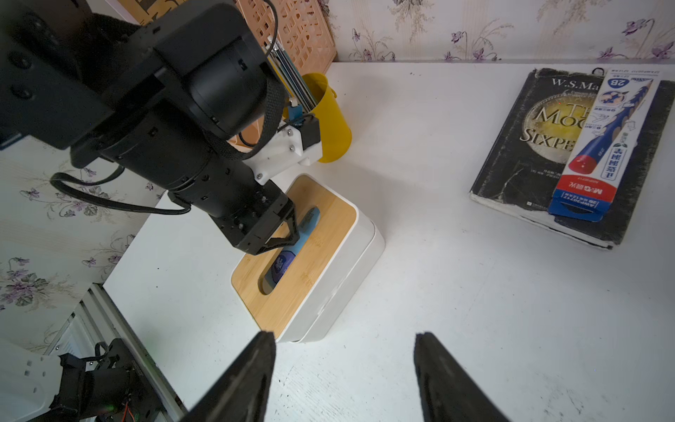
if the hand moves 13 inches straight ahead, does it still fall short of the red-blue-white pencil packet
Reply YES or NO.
NO
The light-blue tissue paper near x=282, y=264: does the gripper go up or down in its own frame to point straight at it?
In the gripper's own frame, pointing straight at the light-blue tissue paper near x=282, y=264 requires the gripper to move down.
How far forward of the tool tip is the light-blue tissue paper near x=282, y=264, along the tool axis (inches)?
Approx. 6.6 inches.
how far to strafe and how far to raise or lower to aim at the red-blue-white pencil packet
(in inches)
Adjust 11.8 inches to the right and 1.0 inches up.
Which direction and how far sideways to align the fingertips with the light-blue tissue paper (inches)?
It comes to 2.8 inches to the left.
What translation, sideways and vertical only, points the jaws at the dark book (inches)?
10.4 inches to the right and 0.4 inches up, roughly.
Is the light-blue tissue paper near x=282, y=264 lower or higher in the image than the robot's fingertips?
The light-blue tissue paper near x=282, y=264 is higher in the image.
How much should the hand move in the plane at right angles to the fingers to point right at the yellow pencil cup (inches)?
The offset is 0.7 inches to the left and 1.5 inches up.
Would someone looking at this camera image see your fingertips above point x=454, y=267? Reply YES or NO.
NO.
